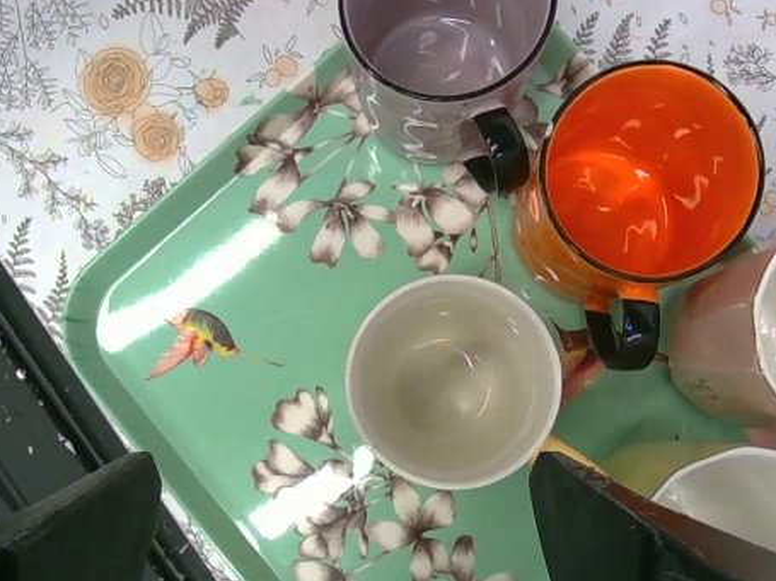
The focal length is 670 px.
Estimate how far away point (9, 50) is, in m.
0.38
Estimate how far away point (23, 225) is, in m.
0.38
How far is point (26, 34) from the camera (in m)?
0.38
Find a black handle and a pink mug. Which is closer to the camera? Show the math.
Black handle: at (502, 172), depth: about 28.2 cm
Pink mug: at (763, 360), depth: about 23.1 cm
Depths: 23.1 < 28.2
Answer: pink mug
